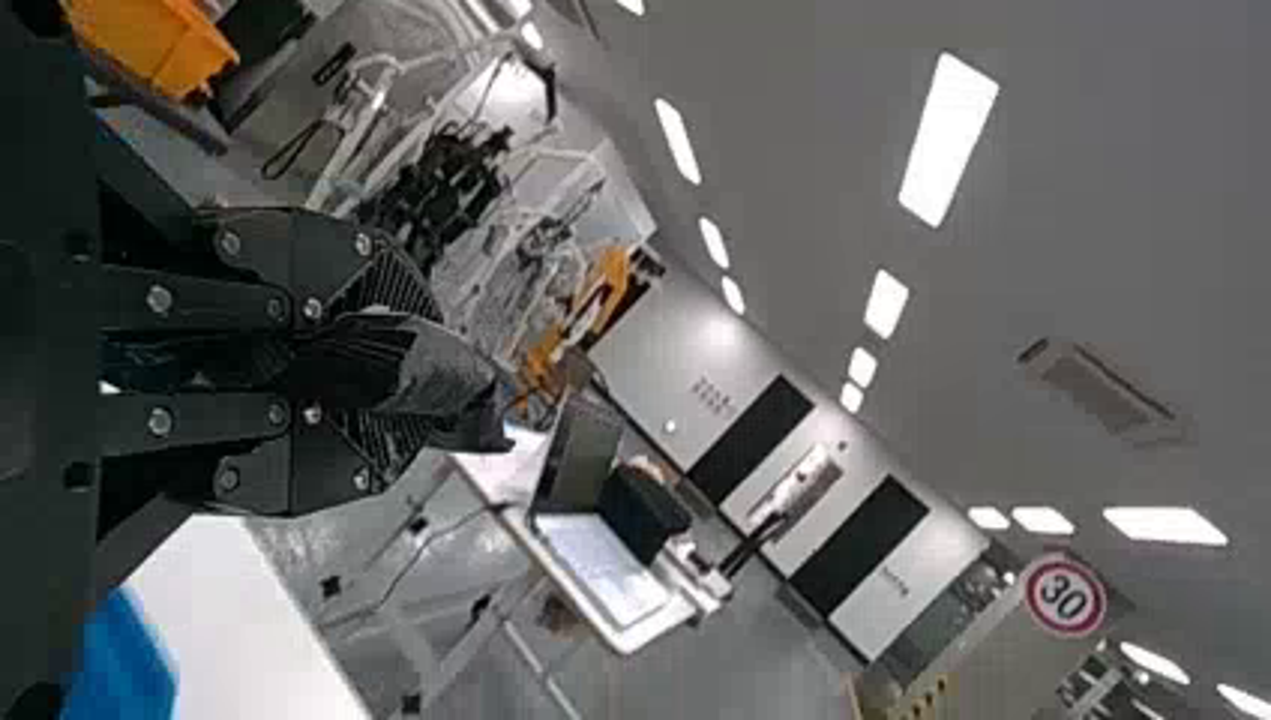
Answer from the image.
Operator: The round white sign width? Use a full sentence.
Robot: The span of the round white sign from edge to edge is 1.5 feet.
